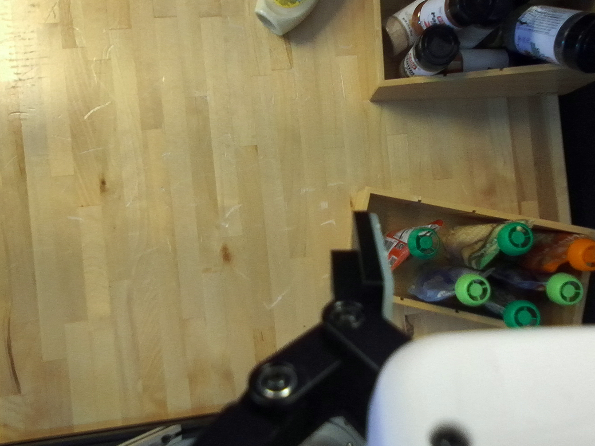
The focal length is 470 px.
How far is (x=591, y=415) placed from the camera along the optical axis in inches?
2.70

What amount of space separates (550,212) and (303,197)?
333mm

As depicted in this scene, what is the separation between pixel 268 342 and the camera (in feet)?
1.95

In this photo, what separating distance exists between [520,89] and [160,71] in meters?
0.46

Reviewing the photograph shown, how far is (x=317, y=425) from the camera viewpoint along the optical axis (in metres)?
0.11

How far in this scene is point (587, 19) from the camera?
17.16 inches

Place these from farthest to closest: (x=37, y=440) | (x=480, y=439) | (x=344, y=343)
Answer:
(x=37, y=440) → (x=344, y=343) → (x=480, y=439)

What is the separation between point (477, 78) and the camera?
0.53 meters

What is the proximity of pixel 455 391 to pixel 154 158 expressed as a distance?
565 millimetres

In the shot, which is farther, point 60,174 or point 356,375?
point 60,174

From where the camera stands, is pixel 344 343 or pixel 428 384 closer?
pixel 428 384

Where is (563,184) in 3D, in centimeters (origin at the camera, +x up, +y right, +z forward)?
(5.2, 35.8, 61.1)

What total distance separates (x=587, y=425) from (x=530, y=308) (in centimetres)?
50.6

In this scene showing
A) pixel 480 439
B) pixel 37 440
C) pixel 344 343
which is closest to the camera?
pixel 480 439

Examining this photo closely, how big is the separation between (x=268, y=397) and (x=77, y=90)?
0.59 m

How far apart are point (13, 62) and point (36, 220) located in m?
0.20

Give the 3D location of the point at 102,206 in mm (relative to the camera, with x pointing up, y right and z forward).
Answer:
(20, -241, 590)

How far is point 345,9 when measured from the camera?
60.5 cm

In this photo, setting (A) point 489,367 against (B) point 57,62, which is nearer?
(A) point 489,367

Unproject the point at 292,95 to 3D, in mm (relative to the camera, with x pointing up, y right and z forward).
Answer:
(164, -6, 601)

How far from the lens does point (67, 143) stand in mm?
589

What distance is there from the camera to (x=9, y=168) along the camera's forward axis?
586 mm

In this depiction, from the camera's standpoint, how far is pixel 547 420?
0.07 m
